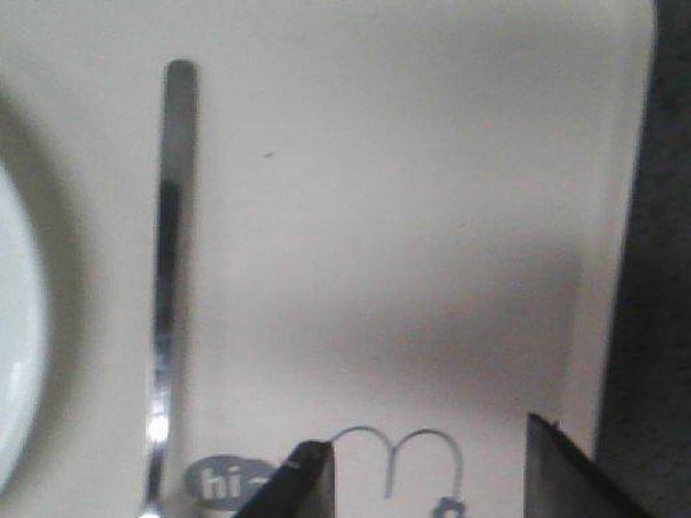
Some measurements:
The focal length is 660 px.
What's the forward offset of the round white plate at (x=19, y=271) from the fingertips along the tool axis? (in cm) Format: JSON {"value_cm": 9.7}
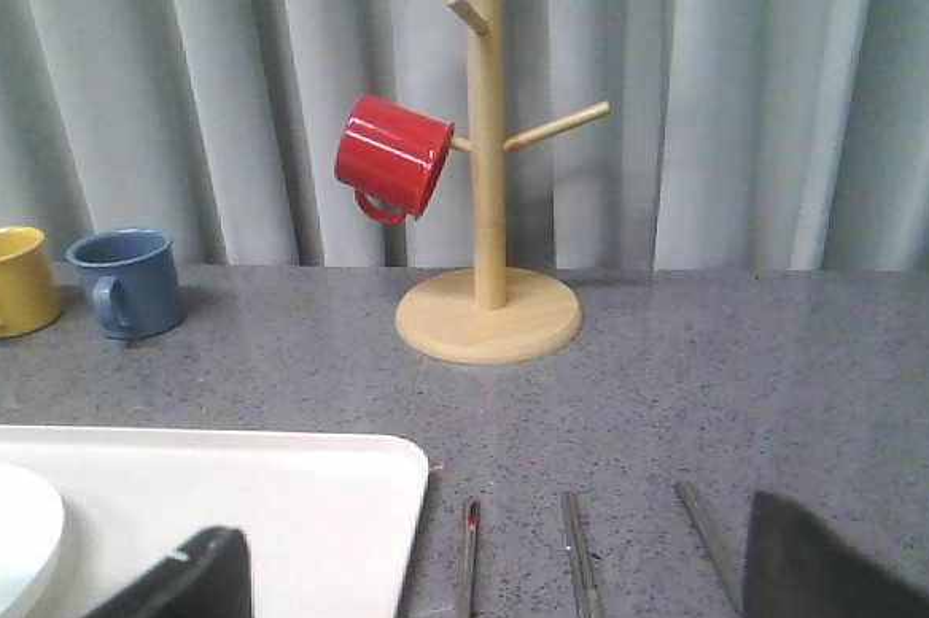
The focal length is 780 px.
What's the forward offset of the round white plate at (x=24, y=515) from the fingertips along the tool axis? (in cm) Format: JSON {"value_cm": 27.0}
